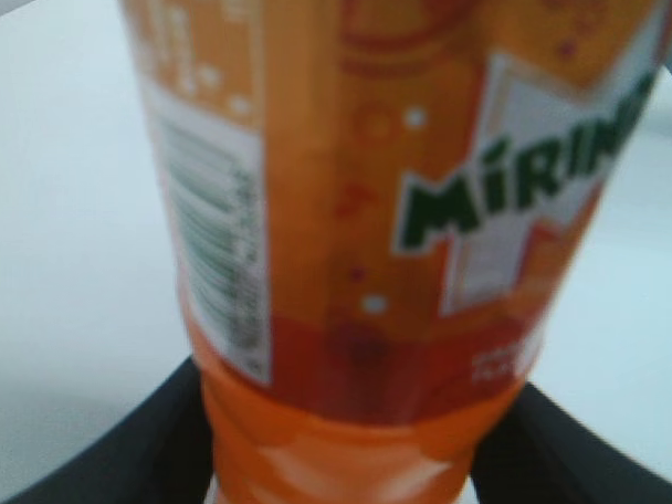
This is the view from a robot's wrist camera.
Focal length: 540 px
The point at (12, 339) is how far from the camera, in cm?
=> Around 17.4 centimeters.
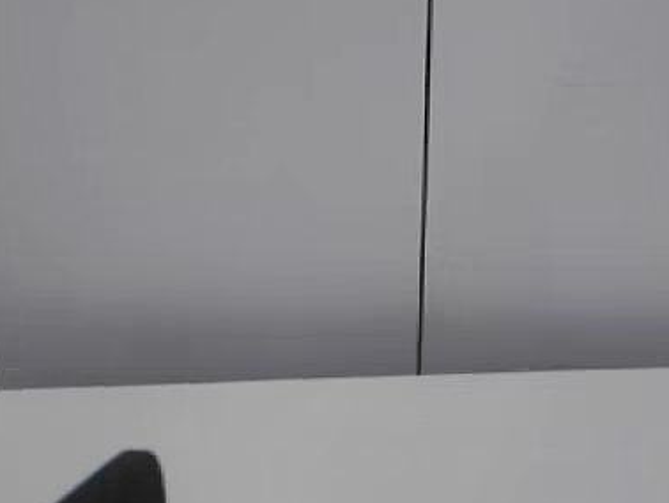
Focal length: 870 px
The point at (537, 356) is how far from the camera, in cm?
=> Around 67.0 centimeters.
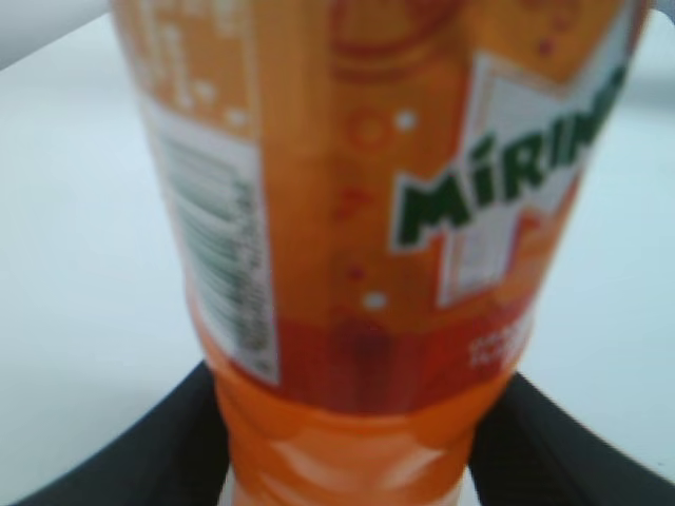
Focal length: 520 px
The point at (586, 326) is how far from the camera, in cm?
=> Around 17.8 centimeters.
